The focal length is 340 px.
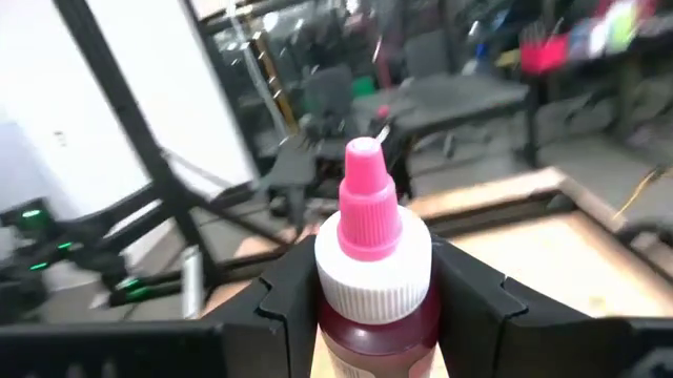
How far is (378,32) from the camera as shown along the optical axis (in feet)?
10.21

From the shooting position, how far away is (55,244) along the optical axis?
2.396 ft

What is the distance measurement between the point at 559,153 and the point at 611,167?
0.44 meters

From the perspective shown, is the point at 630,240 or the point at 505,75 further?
the point at 505,75

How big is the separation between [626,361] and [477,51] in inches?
137.48

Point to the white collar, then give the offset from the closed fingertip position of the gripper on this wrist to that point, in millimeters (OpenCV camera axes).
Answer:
[370, 314], offset (-4, 9, -35)

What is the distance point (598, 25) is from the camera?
2.17m

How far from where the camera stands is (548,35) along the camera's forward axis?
258.3 centimetres

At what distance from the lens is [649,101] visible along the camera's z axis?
295.9 cm

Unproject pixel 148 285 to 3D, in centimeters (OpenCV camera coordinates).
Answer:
(-49.1, 24.0, 85.6)

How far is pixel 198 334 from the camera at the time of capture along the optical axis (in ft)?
0.11

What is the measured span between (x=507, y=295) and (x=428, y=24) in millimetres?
3396

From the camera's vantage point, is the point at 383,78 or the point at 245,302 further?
the point at 383,78

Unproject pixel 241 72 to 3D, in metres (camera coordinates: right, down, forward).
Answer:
(-0.981, -1.146, 3.293)

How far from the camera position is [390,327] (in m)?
0.08

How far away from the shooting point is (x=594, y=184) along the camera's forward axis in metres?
2.22

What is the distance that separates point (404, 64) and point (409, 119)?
2.25 m

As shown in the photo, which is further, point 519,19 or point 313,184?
point 519,19
